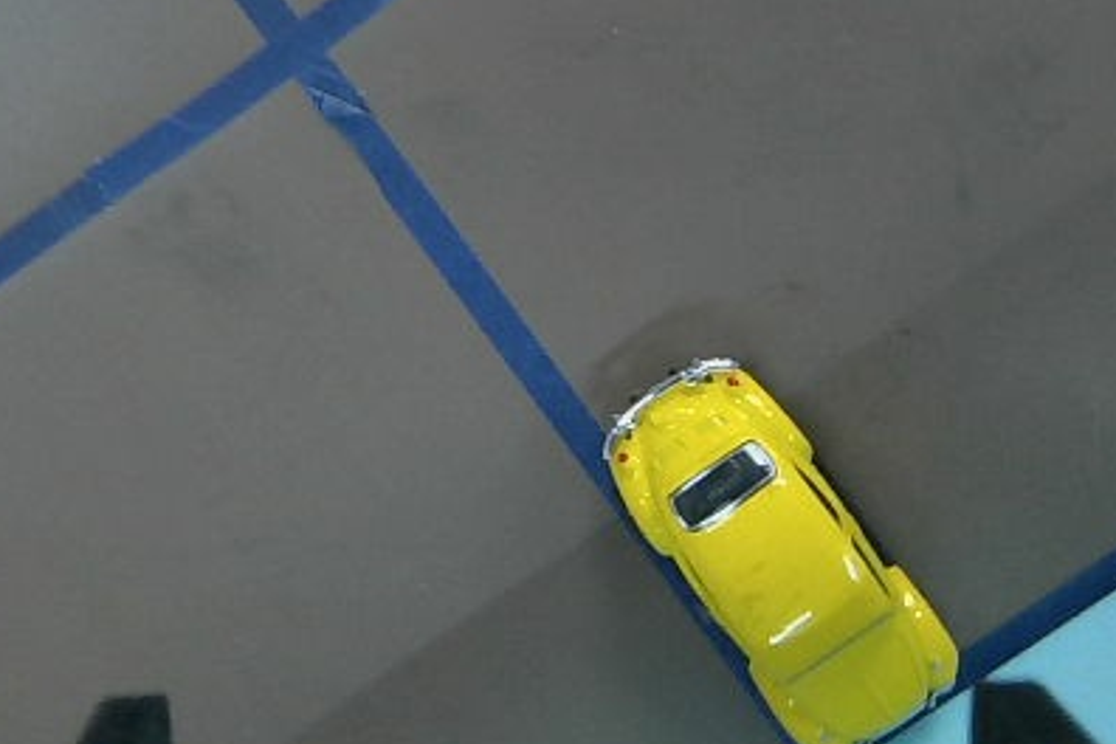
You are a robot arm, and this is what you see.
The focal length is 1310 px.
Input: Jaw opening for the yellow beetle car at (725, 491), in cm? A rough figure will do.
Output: 4
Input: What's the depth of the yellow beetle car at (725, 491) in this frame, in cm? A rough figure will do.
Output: 31
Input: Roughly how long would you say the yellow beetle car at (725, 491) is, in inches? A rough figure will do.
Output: 4
